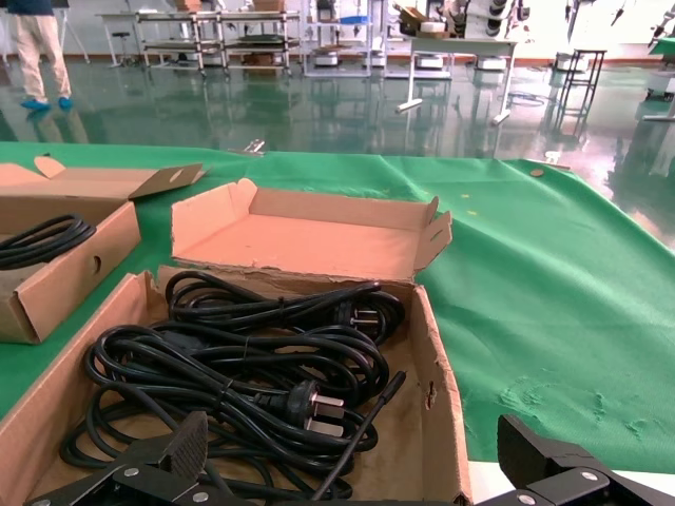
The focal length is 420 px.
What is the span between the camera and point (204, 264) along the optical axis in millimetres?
380

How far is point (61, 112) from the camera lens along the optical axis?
3699 mm

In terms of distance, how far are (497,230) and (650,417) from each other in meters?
0.267

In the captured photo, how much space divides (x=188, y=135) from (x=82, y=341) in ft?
10.453

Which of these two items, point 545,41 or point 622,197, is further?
point 545,41

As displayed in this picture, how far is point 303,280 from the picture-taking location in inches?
14.19

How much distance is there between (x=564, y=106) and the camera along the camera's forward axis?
3543 mm

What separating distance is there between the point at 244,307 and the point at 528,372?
0.229 meters

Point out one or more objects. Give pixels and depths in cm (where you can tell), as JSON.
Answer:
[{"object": "cords", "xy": [244, 359]}, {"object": "tall box", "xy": [443, 401], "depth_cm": 24.0}]

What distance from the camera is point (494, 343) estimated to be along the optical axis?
0.344 m

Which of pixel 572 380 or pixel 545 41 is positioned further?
pixel 545 41

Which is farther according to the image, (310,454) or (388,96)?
(388,96)

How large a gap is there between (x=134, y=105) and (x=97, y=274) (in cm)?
410.4

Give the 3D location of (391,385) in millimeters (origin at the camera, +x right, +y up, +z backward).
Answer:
(35, -87, -277)

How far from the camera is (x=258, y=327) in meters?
0.336

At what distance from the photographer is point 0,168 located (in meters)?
0.591

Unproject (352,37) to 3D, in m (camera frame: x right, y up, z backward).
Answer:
(0.157, 2.586, -4.878)

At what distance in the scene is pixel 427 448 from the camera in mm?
249
